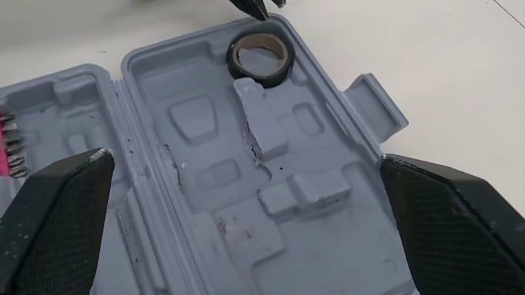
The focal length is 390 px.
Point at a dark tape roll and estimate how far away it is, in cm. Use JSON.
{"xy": [269, 36], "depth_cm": 26.4}
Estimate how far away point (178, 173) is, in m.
0.222
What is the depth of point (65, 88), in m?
0.239
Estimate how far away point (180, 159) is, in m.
0.227
